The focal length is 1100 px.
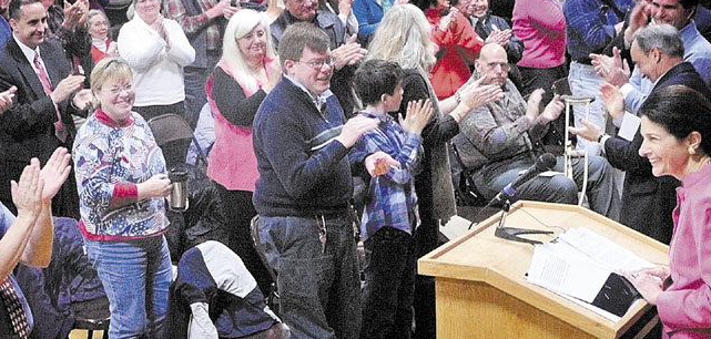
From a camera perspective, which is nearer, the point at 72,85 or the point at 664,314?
the point at 664,314

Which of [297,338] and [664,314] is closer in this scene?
[664,314]

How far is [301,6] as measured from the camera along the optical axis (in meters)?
5.40

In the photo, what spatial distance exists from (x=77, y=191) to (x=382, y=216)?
4.15ft

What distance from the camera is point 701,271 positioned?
321 cm

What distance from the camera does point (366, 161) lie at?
4.54 metres

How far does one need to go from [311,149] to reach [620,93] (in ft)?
5.55

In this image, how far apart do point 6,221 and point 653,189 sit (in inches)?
110

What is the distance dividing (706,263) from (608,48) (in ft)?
12.6

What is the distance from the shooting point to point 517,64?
7.49m

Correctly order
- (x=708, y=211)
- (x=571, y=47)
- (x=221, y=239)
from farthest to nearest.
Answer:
(x=571, y=47) > (x=221, y=239) > (x=708, y=211)

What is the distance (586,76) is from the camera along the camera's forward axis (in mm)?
7066

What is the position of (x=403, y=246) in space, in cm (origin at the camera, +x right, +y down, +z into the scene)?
(20, 33, 467)

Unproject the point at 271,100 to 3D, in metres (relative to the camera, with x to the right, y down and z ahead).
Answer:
(-0.32, -0.27, 4.21)

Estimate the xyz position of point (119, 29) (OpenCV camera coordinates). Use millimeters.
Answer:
(-969, -575, 4503)

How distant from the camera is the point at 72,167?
408cm

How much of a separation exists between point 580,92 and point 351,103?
2.21 m

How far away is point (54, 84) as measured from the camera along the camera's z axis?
163 inches

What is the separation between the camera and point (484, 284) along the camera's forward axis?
382 cm

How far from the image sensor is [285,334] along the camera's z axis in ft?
14.7

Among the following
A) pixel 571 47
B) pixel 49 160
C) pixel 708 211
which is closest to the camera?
pixel 708 211

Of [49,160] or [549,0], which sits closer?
[49,160]

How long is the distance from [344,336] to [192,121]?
1131 mm
